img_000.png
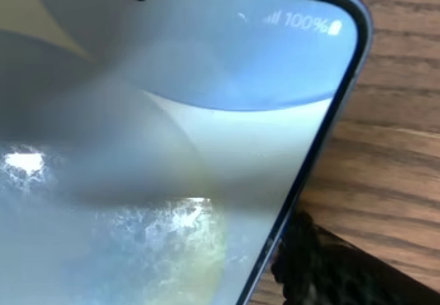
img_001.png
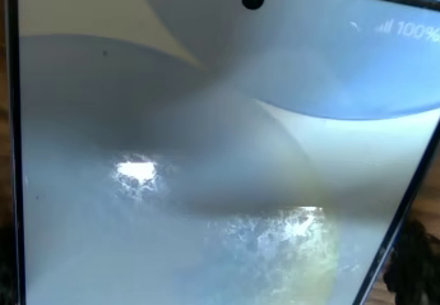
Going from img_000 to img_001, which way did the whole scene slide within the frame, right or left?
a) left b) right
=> b
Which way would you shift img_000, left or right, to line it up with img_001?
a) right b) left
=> a
